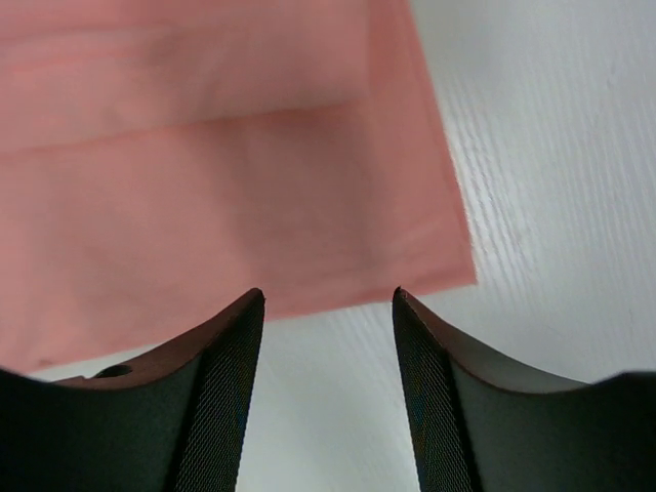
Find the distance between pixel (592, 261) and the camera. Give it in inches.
7.3 in

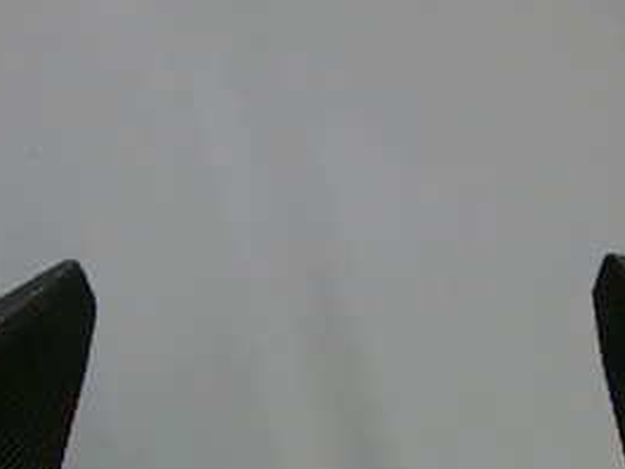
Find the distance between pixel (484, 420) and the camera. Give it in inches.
16.0 in

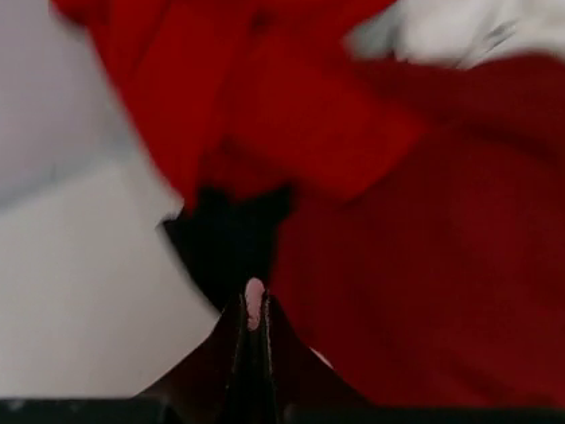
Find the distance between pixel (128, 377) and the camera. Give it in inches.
14.9 in

